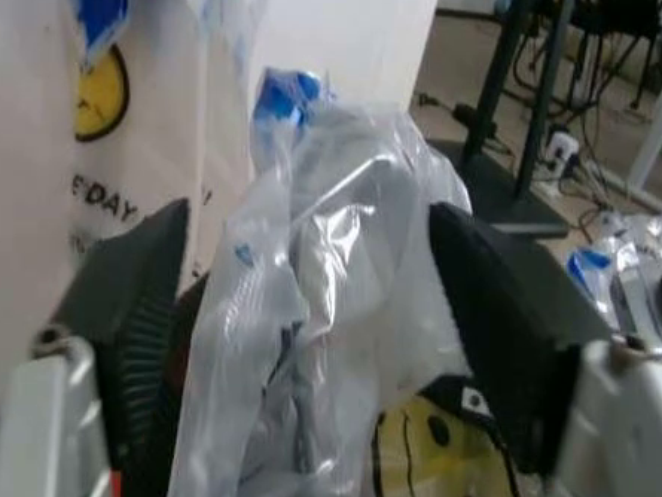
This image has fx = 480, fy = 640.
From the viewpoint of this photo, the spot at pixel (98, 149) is 14 in away.
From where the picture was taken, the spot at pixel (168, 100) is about 13 in away.
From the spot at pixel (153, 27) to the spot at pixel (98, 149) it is 4 in.
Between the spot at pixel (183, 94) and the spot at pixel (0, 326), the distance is 9 in.
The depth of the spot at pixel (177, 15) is 12 in.
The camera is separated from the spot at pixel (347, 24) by 23 in.
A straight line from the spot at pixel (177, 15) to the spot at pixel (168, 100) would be 2 in long.
